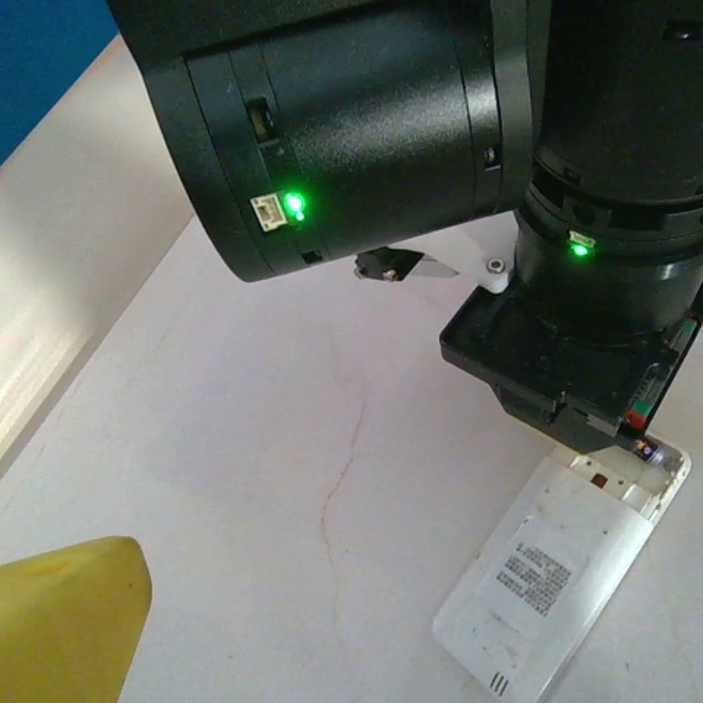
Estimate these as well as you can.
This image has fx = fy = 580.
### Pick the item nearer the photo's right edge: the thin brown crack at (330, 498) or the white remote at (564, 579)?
The white remote

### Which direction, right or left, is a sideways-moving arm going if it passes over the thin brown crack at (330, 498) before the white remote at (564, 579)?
Right

